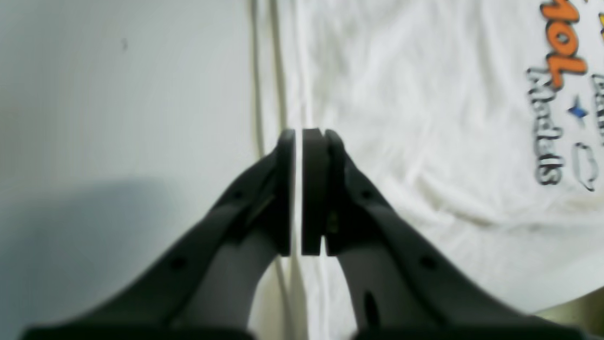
What's the distance to the surface at (x=188, y=187) from the camera position? Give it in centimetres. Digits only. 16.2
closer one? the surface at (x=568, y=53) / the surface at (x=478, y=172) surface at (x=478, y=172)
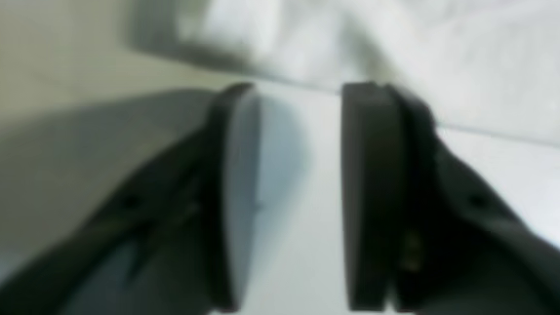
What's the distance to the surface at (x=504, y=218) from the camera position? Give it in centimetres. Digits only. 7.5
closer one? the surface at (x=498, y=101) / the surface at (x=276, y=62) surface at (x=276, y=62)
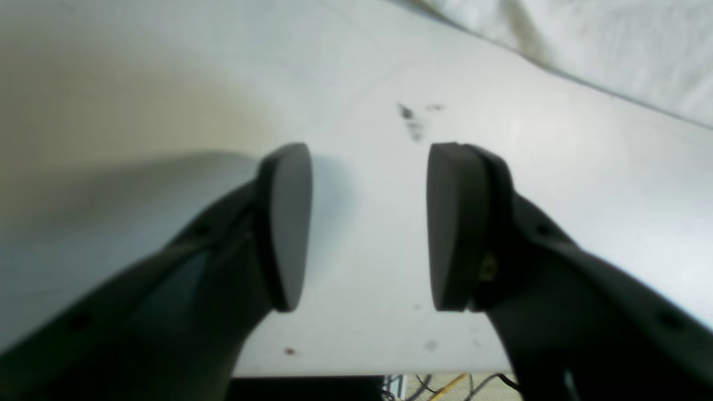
What's the distance to the surface at (x=147, y=36) from the camera position? Give it in centimetres. Digits only. 11.6
closer one? the surface at (x=512, y=3) / the surface at (x=683, y=246) surface at (x=512, y=3)
